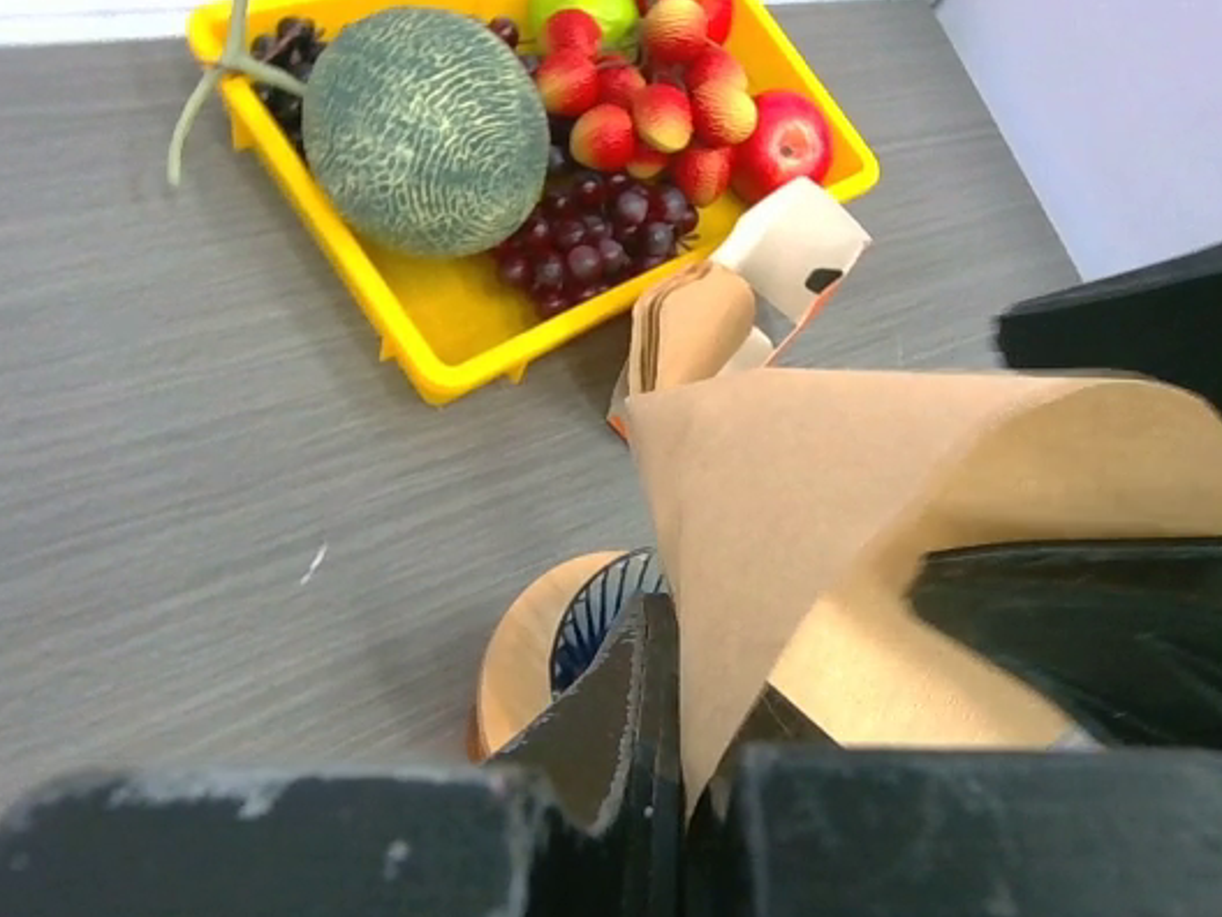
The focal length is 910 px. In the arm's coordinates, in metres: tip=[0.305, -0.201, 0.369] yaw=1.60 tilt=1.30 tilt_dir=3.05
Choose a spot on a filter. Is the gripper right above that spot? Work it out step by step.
Filter: pixel (880, 478)
Spot straight below the gripper: (675, 616)
Error right in the picture: about 0.007 m
Error up in the picture: about 0.005 m
Picture right, in the arm's axes = (cos(yaw), sin(yaw)) = (cos(1.60), sin(1.60)) = (-0.029, 1.000)
Picture up, in the arm's axes = (-sin(yaw), cos(yaw)) = (-1.000, -0.029)
Move = error right * picture right + error up * picture up = 0.007 * (-0.029, 1.000) + 0.005 * (-1.000, -0.029) = (-0.005, 0.007) m
Target = tip + move = (0.305, -0.201) + (-0.005, 0.007) = (0.300, -0.194) m
Length of the move = sqrt((-0.005)^2 + 0.007^2) = 0.009 m
Lined up (within 0.02 m)? 0.009 < 0.02, so yes
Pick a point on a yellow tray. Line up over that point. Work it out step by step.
Yellow tray: pixel (487, 362)
Spot straight below the gripper: (675, 616)
Error right in the picture: about 0.009 m, ignoring height (the point only appears left of the landing spot because of the viewpoint)
Error up in the picture: about 0.211 m
Picture right, in the arm's axes = (cos(yaw), sin(yaw)) = (cos(1.60), sin(1.60)) = (-0.029, 1.000)
Picture up, in the arm's axes = (-sin(yaw), cos(yaw)) = (-1.000, -0.029)
Move = error right * picture right + error up * picture up = 0.009 * (-0.029, 1.000) + 0.211 * (-1.000, -0.029) = (-0.211, 0.003) m
Target = tip + move = (0.305, -0.201) + (-0.211, 0.003) = (0.094, -0.198) m
Length of the move = sqrt((-0.211)^2 + 0.003^2) = 0.211 m
Already lined up (within 0.02 m)? 0.211 >= 0.02, so no
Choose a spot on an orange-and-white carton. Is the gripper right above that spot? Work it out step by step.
Orange-and-white carton: pixel (792, 246)
Spot straight below the gripper: (675, 616)
Error right in the picture: about 0.178 m
Error up in the picture: about 0.315 m
Picture right, in the arm's axes = (cos(yaw), sin(yaw)) = (cos(1.60), sin(1.60)) = (-0.029, 1.000)
Picture up, in the arm's axes = (-sin(yaw), cos(yaw)) = (-1.000, -0.029)
Move = error right * picture right + error up * picture up = 0.178 * (-0.029, 1.000) + 0.315 * (-1.000, -0.029) = (-0.320, 0.169) m
Target = tip + move = (0.305, -0.201) + (-0.320, 0.169) = (-0.015, -0.032) m
Length of the move = sqrt((-0.320)^2 + 0.169^2) = 0.362 m
Lined up (within 0.02 m)? 0.362 >= 0.02, so no
